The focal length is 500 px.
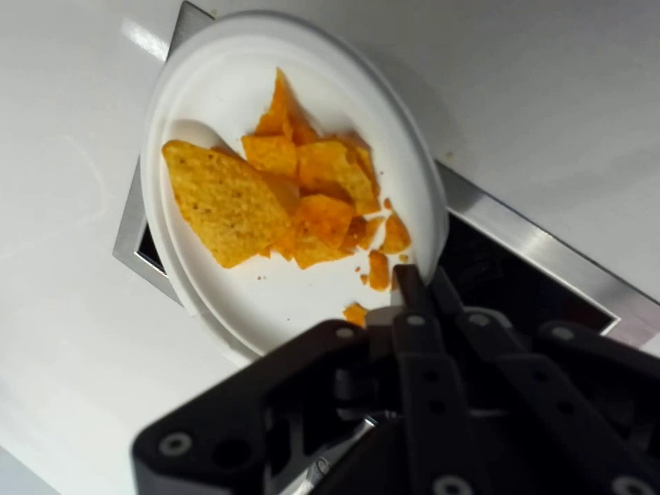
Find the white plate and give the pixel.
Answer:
[293, 303]

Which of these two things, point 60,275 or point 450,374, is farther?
point 60,275

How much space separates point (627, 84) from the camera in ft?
0.678

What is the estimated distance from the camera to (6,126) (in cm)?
35.6

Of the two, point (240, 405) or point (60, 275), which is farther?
point (60, 275)

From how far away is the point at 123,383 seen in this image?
0.434 metres

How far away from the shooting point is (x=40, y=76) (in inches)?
12.84

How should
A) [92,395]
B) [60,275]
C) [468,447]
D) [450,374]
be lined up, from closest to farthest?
[468,447] → [450,374] → [60,275] → [92,395]

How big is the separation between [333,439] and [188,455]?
0.147 feet

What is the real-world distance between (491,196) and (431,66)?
0.068 meters

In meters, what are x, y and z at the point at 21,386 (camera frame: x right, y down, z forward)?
(-0.307, 0.138, 0.498)

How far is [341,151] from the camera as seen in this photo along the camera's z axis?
16.8 centimetres

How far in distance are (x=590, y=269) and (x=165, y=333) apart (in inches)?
11.56

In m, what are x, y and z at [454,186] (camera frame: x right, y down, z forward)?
(0.061, -0.030, 0.251)

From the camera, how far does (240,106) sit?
184 mm

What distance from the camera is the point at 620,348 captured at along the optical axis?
11.7cm

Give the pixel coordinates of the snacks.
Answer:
(320,169)

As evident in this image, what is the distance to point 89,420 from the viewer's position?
0.480 m

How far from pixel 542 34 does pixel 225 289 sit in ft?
0.572
